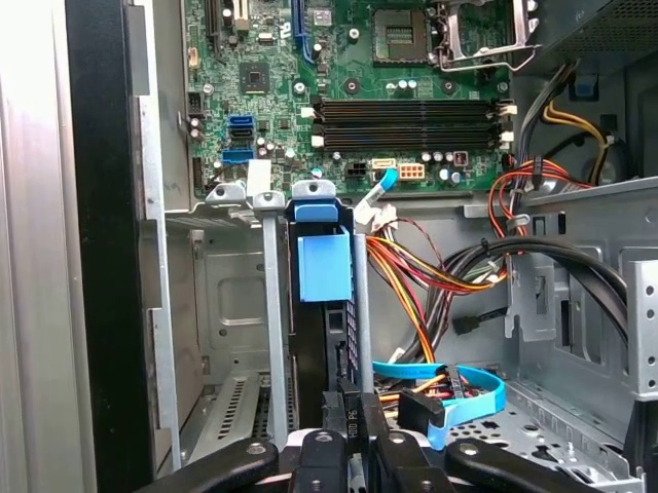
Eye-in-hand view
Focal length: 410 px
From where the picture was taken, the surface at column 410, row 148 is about 30.1 cm away.
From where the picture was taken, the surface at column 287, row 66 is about 29.6 cm away.
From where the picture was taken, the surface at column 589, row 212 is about 23.9 cm away.
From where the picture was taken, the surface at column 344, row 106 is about 29.4 cm away.
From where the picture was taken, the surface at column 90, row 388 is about 13.7 cm away.
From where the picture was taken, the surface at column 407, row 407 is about 14.7 cm away.
